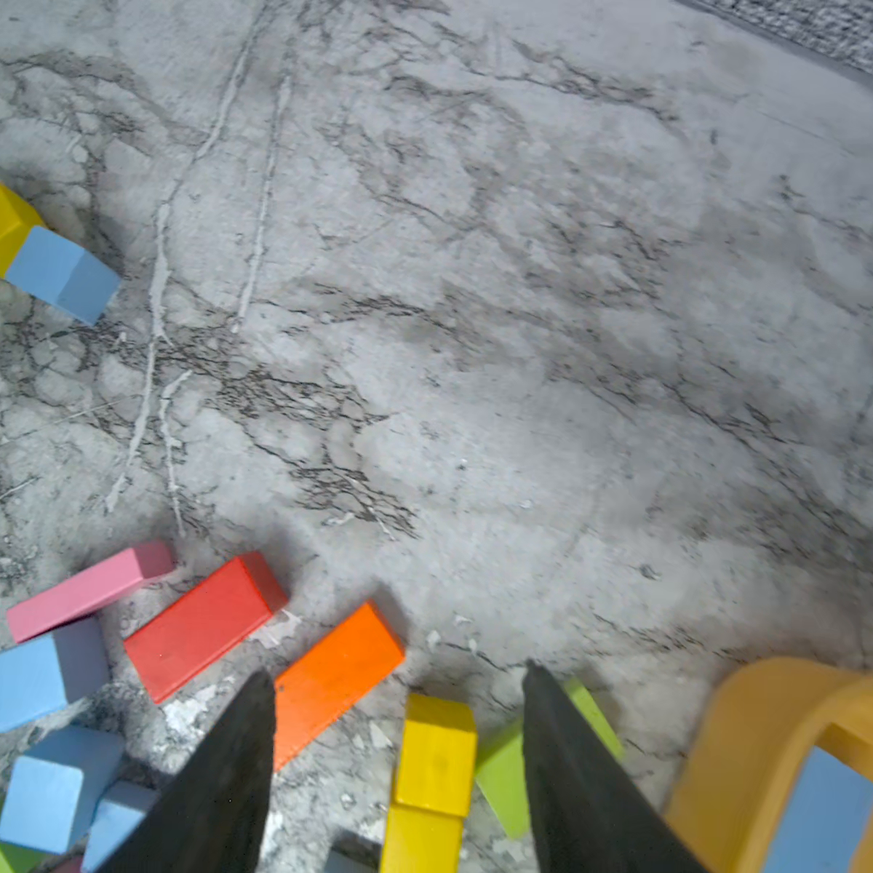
L/R of the blue cube located at <52, 671> w.r.t. gripper: left
gripper advance to level with the blue brick located at <62, 774> (millimetres): 55
gripper advance to level with the adjoining yellow cube located at <440, 725> (millimetres): 65
wrist-cam fingertip alignment to the adjoining yellow cube located at <440, 725> (millimetres): right: 15 / down: 105
remaining stroke from the gripper tips to the blue cube located at <52, 671> (millimetres): 77
required lateral move for the blue brick located at <62, 774>: left
